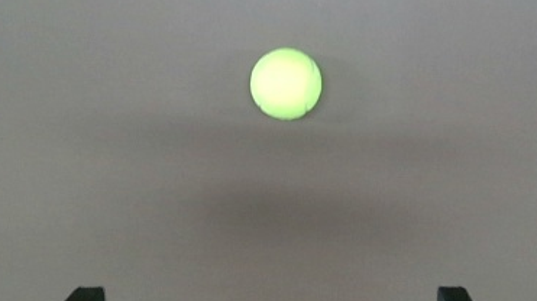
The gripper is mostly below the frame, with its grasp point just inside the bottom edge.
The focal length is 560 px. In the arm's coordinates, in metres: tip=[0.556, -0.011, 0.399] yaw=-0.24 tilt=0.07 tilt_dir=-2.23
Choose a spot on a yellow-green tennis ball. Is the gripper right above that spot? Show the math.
Yellow-green tennis ball: pixel (285, 81)
Spot straight below the gripper: (308, 94)
Error right in the picture ≈ -0.020 m
Error up in the picture ≈ 0.013 m
Picture right, in the arm's axes = (cos(yaw), sin(yaw)) = (cos(-0.24), sin(-0.24)) = (0.971, -0.238)
Picture up, in the arm's axes = (-sin(yaw), cos(yaw)) = (0.238, 0.971)
Move = error right × picture right + error up × picture up = -0.020 × (0.971, -0.238) + 0.013 × (0.238, 0.971) = (-0.016, 0.017) m
Goal = tip + move = (0.556, -0.011) + (-0.016, 0.017) = (0.540, 0.006) m
Length of the move = √((-0.016)² + 0.017²) = 0.023 m
Lined up (within 0.02 m)? 0.023 ≥ 0.02, so no
